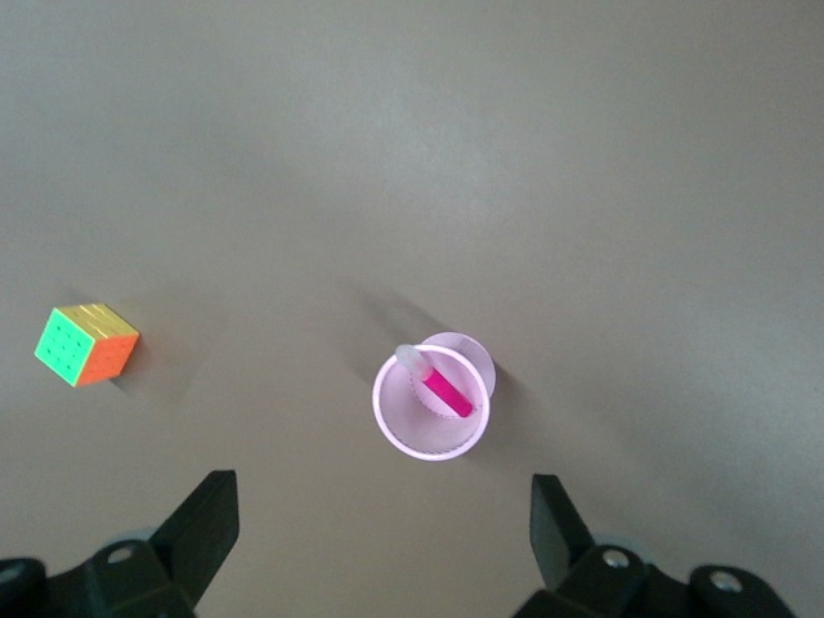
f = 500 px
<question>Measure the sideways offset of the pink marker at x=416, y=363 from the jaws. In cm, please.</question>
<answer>Right: 1.1 cm</answer>
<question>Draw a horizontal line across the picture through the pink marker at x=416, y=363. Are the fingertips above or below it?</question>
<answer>Below</answer>
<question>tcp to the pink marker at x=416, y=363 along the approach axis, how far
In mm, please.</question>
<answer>206 mm</answer>
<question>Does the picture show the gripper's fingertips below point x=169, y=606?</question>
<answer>No</answer>
